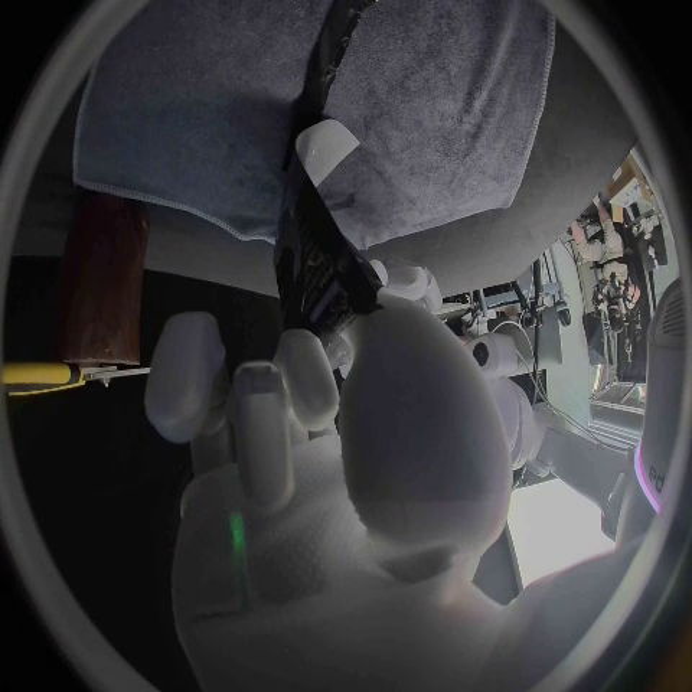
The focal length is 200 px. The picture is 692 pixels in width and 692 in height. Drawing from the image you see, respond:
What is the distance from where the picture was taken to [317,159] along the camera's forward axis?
0.120 m

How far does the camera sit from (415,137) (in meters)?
0.109

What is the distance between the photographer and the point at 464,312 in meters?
1.394

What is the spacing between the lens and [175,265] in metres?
0.206

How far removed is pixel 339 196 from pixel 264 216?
75 mm

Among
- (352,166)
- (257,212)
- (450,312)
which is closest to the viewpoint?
(352,166)

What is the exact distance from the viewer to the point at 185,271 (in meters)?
0.227

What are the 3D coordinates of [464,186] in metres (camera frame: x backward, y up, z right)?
(-0.153, 0.134, 0.131)

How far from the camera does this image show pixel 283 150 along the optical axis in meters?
0.109

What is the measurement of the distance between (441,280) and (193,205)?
1.583 feet

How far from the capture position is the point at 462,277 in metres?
0.417

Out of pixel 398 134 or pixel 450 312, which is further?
pixel 450 312

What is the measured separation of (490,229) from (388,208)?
0.619 feet

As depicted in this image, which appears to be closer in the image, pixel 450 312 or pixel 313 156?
pixel 313 156

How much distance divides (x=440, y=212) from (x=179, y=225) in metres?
0.295

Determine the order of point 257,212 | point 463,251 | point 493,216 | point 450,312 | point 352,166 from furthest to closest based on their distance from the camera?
1. point 450,312
2. point 463,251
3. point 493,216
4. point 257,212
5. point 352,166

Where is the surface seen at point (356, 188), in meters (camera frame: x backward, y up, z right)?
(-0.155, 0.116, 0.014)

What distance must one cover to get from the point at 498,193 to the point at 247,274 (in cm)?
35.9

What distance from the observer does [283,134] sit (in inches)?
3.84

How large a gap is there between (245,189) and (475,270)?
0.467m

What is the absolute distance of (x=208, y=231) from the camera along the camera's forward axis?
0.560ft

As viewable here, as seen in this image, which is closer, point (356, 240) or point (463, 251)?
point (356, 240)

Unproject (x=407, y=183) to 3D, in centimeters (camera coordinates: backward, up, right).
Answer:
(-15.4, 12.4, 6.3)
